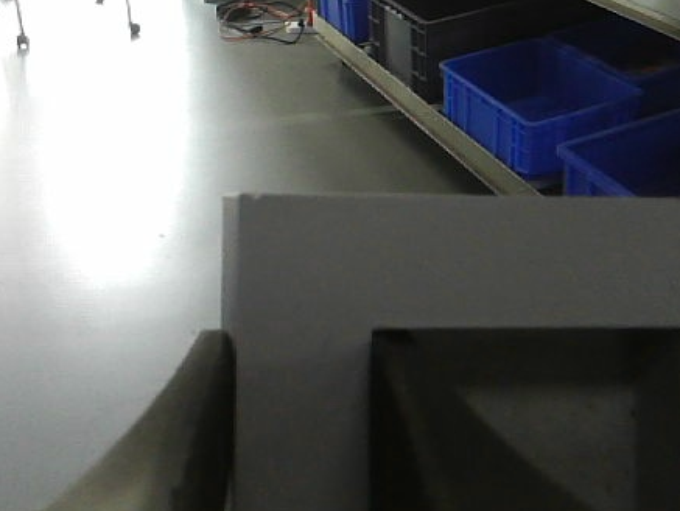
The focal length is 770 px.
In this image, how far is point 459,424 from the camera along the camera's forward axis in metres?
0.091

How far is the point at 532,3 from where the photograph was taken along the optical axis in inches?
83.10

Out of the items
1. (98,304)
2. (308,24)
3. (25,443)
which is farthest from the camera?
(308,24)

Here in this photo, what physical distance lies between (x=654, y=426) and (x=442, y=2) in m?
2.346

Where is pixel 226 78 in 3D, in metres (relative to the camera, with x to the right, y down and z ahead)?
(-0.428, -0.665, 2.832)

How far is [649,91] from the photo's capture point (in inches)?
74.12

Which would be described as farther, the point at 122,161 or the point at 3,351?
the point at 122,161

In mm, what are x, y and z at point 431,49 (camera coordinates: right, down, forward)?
(255, -571, 2101)

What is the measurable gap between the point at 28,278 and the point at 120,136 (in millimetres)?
751

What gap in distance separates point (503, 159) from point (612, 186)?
419 millimetres

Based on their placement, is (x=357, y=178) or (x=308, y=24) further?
(x=308, y=24)

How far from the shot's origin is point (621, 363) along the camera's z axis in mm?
130

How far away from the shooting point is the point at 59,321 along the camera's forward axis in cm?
167.1

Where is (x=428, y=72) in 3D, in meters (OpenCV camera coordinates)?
(0.250, -0.515, 2.141)

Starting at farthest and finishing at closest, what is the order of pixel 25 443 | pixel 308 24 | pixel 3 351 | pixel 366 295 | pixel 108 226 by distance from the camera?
pixel 308 24, pixel 108 226, pixel 3 351, pixel 25 443, pixel 366 295

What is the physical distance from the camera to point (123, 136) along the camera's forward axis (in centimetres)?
240.3

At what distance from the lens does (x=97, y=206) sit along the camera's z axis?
2062 mm

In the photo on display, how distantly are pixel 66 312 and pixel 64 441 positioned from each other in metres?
0.374

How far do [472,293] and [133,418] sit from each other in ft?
4.723

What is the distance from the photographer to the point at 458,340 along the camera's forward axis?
125 mm

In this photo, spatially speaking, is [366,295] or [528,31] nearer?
[366,295]

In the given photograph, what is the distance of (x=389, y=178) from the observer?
227.6 centimetres

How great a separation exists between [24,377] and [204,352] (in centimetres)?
156.0
